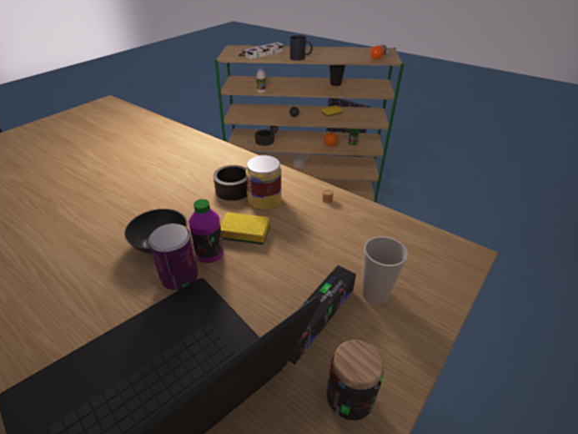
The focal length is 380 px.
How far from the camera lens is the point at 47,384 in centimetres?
55.3

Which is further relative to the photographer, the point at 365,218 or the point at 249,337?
the point at 365,218

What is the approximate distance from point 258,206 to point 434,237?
400 millimetres

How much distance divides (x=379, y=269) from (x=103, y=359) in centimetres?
46.7

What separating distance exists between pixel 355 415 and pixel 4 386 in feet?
1.735

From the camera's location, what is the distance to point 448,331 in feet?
2.153

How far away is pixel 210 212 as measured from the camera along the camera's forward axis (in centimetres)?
72.1

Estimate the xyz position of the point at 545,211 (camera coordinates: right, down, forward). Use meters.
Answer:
(1.515, -0.032, 2.306)

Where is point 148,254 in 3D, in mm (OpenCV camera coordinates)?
(-298, 80, 786)

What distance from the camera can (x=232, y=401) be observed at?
1.618ft

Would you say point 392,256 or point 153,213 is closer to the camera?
point 392,256

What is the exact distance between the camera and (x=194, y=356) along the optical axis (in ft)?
1.951

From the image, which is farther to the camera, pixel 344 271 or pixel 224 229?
pixel 224 229

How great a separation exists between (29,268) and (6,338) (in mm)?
168

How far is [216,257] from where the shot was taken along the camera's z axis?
76.9cm

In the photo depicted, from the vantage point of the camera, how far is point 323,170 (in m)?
2.305

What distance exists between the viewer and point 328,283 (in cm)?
67.3
